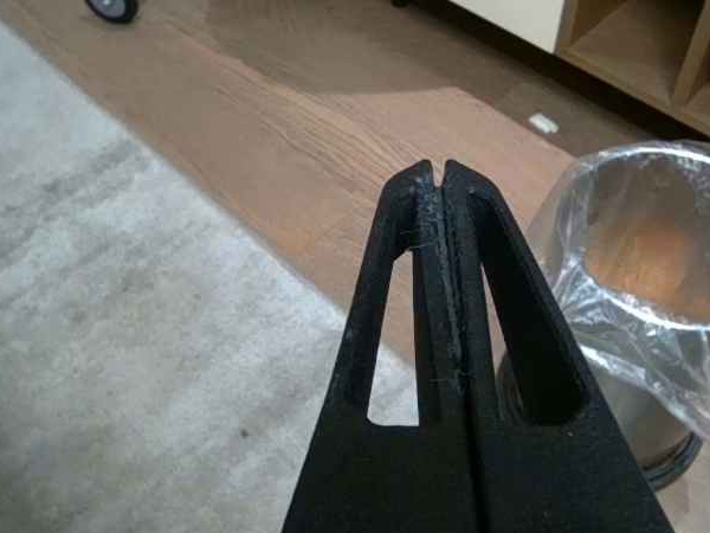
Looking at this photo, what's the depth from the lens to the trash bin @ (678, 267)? 78.2 cm.
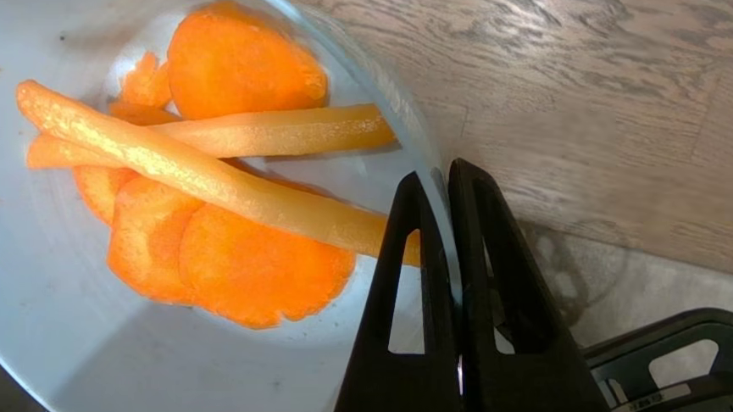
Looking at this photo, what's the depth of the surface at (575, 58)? 71.0 cm.
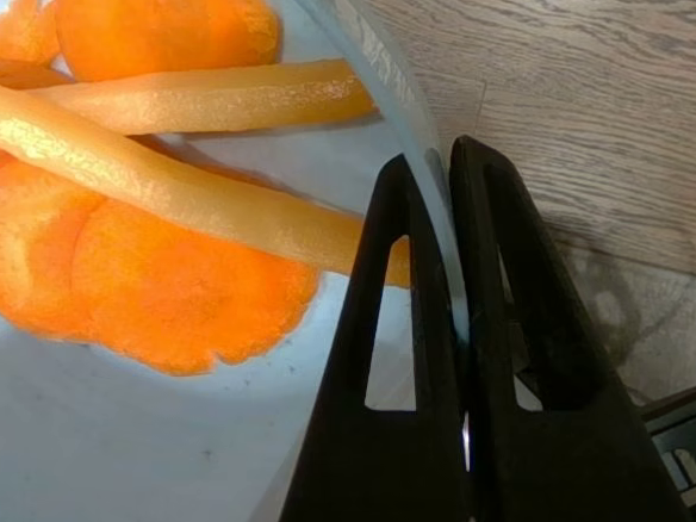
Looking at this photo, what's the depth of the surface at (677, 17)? 69.6 cm.
